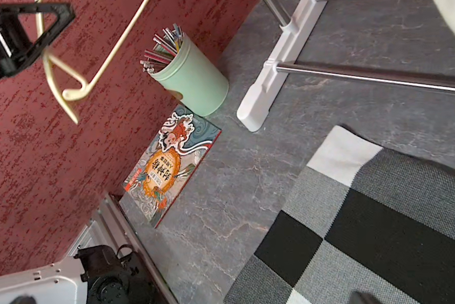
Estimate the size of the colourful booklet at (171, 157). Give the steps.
Physical span ≈ 23.2 cm
Endpoints: (138, 206), (200, 116)
Span in pixels = √((200 - 138)² + (206 - 116)²) = 109 px
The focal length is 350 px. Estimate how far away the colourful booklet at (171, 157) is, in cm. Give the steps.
Distance from the camera = focal length · physical span / span in pixels = 350 · 23.2 / 109 = 74.5 cm
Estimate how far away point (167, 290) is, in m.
0.605
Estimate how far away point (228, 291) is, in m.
0.504
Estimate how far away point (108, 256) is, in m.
0.579
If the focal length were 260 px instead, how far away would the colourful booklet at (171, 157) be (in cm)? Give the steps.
Distance from the camera = focal length · physical span / span in pixels = 260 · 23.2 / 109 = 55.3 cm
